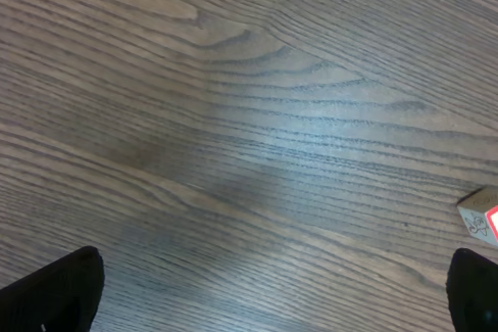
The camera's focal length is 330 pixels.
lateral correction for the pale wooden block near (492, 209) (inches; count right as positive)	+6.3
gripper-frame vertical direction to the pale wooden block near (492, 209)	down
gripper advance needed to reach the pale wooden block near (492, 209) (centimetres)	12.2
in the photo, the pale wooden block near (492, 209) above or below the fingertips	above
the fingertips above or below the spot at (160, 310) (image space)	above
